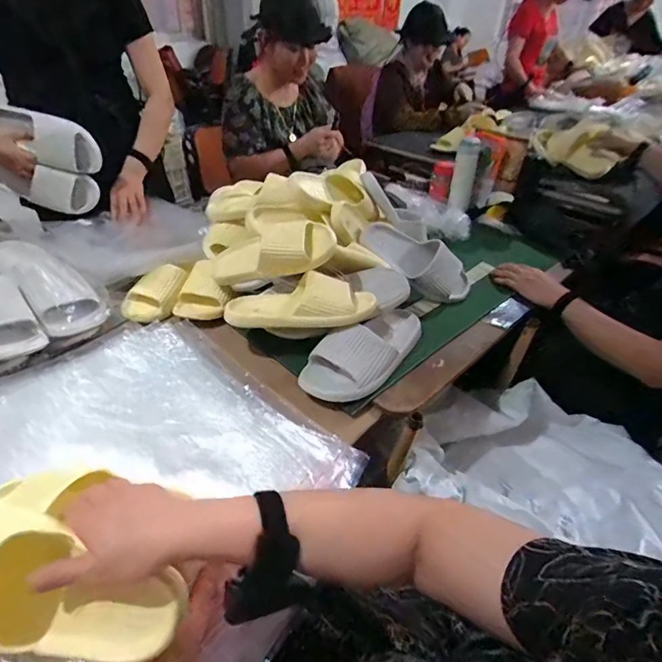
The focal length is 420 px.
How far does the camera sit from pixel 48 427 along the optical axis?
53.8cm

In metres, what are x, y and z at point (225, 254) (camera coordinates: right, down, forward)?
(-0.204, -0.148, 0.810)

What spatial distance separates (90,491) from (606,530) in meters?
0.88

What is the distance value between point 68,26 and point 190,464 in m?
1.18

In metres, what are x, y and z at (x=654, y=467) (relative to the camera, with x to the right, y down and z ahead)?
(0.705, 0.297, 0.910)

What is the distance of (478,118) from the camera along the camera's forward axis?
2.00m

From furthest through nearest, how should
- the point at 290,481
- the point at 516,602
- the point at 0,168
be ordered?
1. the point at 0,168
2. the point at 290,481
3. the point at 516,602

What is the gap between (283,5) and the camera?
1.35 metres

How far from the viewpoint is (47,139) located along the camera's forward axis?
3.285 ft

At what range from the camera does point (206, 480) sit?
50.6 cm

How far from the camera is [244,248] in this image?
2.557 ft

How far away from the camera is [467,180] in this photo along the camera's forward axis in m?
1.35

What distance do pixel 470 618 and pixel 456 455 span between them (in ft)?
1.94

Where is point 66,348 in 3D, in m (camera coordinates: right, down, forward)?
(-0.450, 0.029, 0.712)

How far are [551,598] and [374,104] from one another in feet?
8.42

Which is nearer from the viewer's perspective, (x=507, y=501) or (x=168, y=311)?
(x=507, y=501)

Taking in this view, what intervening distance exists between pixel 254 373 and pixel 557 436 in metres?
0.70

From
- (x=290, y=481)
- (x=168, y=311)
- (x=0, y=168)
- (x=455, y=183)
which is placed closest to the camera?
(x=290, y=481)

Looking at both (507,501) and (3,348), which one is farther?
(507,501)

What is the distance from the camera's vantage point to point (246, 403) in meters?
0.60

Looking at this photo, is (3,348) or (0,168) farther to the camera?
(0,168)

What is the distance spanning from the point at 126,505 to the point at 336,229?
2.122ft

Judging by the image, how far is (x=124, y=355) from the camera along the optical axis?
0.64 meters
